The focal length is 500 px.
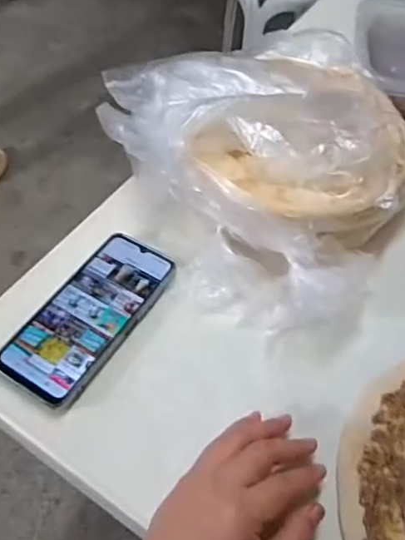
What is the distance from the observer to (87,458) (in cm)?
39.4

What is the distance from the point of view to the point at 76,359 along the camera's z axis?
42.3 cm

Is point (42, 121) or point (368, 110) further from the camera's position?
point (42, 121)

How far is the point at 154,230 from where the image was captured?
1.709 ft

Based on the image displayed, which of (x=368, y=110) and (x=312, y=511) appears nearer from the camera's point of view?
(x=312, y=511)

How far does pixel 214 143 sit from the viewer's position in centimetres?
48.6

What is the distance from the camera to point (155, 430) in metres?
0.406

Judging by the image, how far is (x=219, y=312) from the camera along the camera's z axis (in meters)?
0.459

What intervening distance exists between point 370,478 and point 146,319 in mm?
225

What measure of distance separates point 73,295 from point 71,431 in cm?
11.7

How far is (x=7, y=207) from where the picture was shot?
149.4 centimetres

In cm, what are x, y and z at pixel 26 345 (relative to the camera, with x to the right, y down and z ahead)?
(-14.8, 6.3, 43.1)

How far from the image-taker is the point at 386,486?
0.365 meters

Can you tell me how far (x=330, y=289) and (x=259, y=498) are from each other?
0.184 m

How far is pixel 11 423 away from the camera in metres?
0.406

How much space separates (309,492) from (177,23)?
218.9cm

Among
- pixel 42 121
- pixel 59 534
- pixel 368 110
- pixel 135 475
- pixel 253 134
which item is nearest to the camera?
pixel 135 475

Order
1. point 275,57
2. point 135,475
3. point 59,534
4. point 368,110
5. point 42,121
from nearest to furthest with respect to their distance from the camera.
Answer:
point 135,475 < point 368,110 < point 275,57 < point 59,534 < point 42,121

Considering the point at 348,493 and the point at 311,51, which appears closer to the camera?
the point at 348,493

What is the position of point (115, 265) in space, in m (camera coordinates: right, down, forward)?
(-0.083, -0.005, 0.479)

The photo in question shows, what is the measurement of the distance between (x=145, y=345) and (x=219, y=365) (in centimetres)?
6.7

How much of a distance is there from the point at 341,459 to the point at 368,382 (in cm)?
6.7

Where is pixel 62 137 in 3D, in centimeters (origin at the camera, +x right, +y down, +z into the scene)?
(-47.0, -44.6, 168.7)
